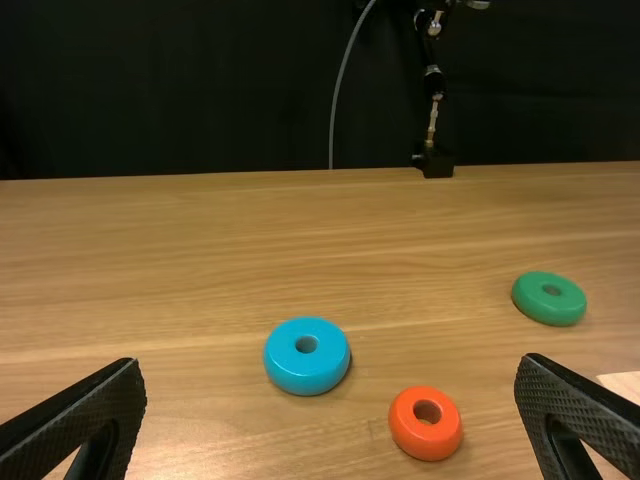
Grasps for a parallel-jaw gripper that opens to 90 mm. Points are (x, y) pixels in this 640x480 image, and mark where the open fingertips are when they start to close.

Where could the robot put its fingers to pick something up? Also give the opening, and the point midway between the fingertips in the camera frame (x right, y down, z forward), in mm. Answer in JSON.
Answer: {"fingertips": [[499, 286], [596, 323]], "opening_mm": 79, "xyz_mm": [196, 58, 343]}

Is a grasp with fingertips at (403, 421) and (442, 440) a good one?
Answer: No

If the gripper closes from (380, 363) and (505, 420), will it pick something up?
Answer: No

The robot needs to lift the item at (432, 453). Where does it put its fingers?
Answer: [[371, 410], [478, 453]]

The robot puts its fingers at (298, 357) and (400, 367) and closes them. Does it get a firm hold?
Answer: No

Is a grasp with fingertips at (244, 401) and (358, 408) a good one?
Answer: No

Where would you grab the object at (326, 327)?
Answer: [[250, 361], [363, 361]]

